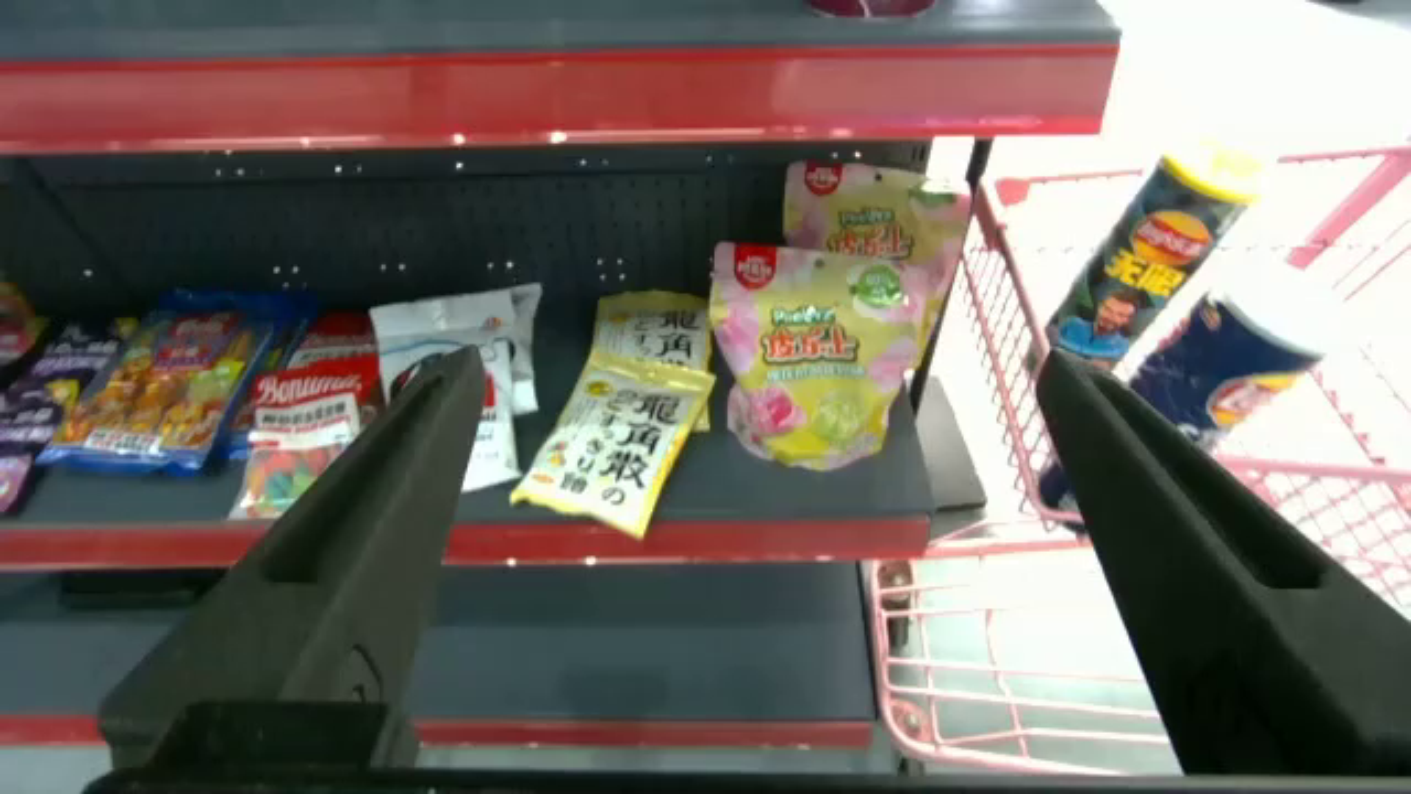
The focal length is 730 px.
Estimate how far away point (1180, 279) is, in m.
0.51
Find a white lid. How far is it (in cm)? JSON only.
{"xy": [1271, 294], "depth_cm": 38.3}
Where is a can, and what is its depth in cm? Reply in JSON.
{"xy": [1198, 190], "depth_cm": 46.7}
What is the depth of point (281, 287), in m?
0.82
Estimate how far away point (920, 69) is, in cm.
33.3
